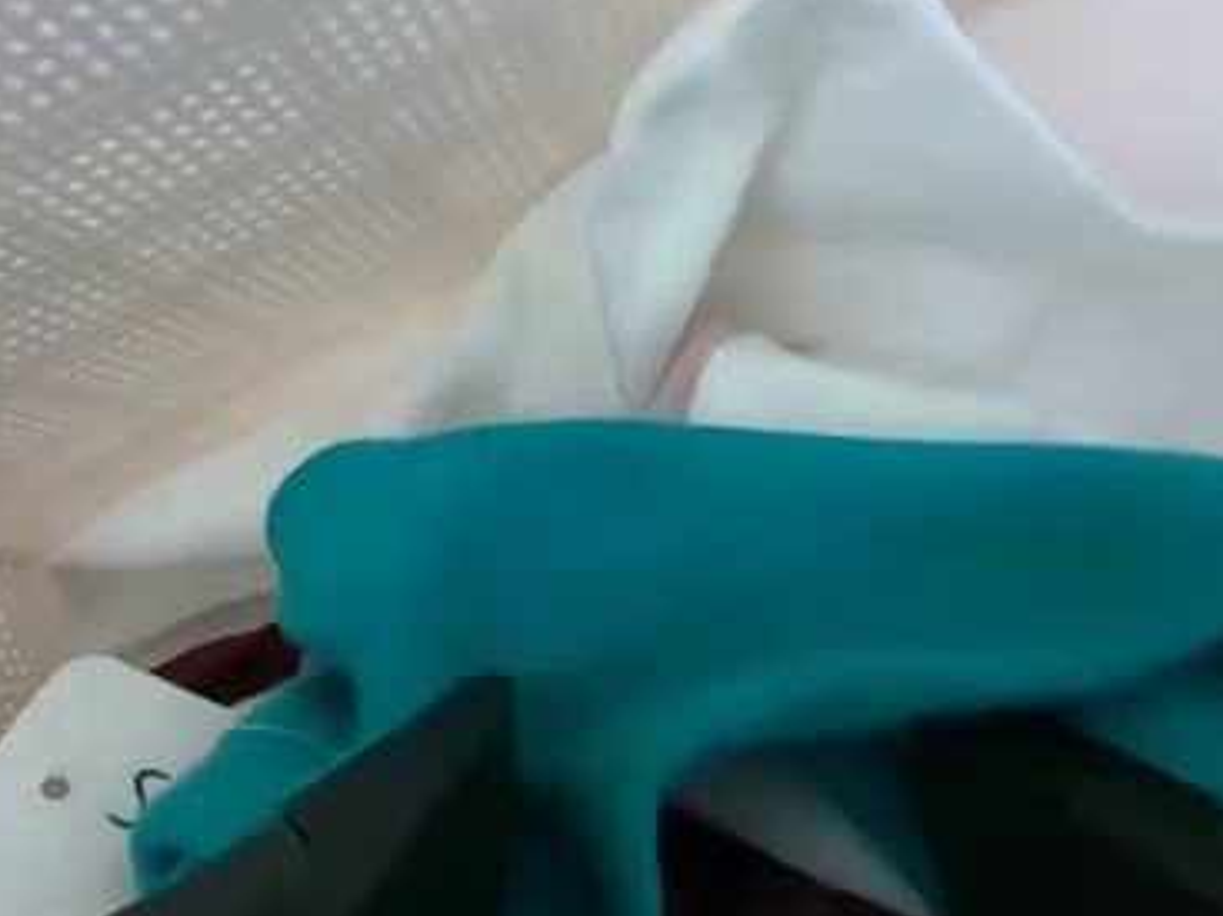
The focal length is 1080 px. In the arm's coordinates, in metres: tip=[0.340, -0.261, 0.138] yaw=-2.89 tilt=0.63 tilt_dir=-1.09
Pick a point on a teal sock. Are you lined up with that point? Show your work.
Teal sock: at (874, 611)
Going straight down, the gripper lands at: (713, 727)
Error right in the picture ≈ 0.016 m
Error up in the picture ≈ 0.008 m
Picture right, in the arm's axes = (cos(yaw), sin(yaw)) = (cos(-2.89), sin(-2.89)) = (-0.969, -0.249)
Picture up, in the arm's axes = (-sin(yaw), cos(yaw)) = (0.249, -0.969)
Move = error right * picture right + error up * picture up = 0.016 * (-0.969, -0.249) + 0.008 * (0.249, -0.969) = (-0.014, -0.012) m
Goal = tip + move = (0.340, -0.261) + (-0.014, -0.012) = (0.326, -0.273) m
Length of the move = sqrt((-0.014)^2 + (-0.012)^2) = 0.018 m
Lined up (within 0.02 m)? 0.018 < 0.02, so yes
